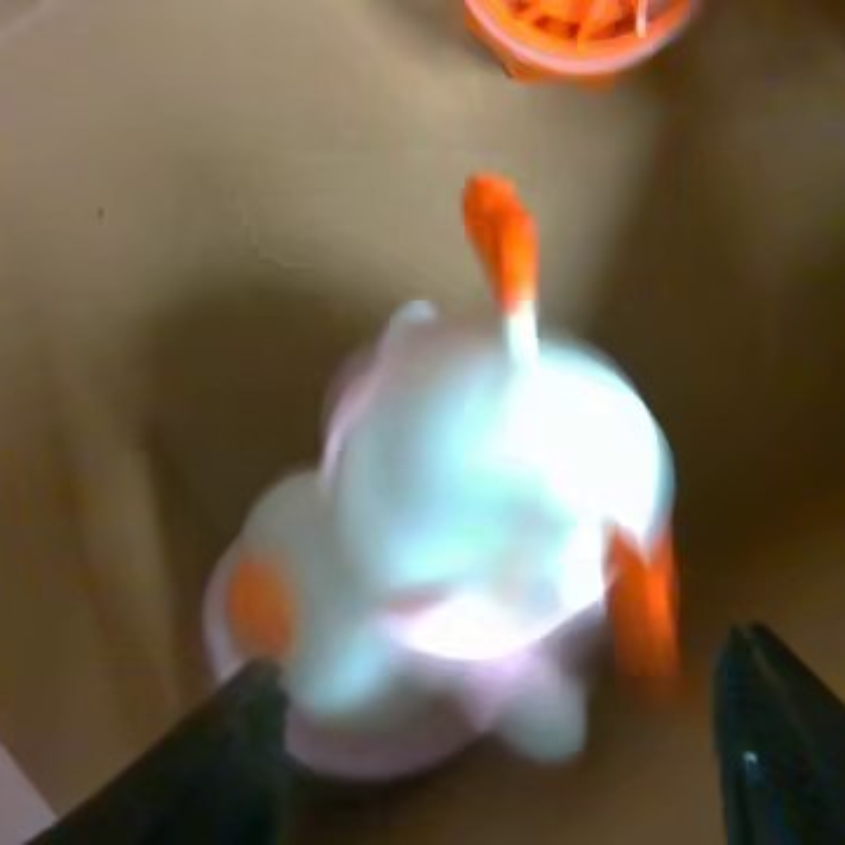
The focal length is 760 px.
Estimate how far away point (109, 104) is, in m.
0.171
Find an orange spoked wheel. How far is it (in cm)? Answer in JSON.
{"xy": [562, 38], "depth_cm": 15.1}
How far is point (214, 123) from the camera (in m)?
0.172
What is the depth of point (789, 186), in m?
0.174
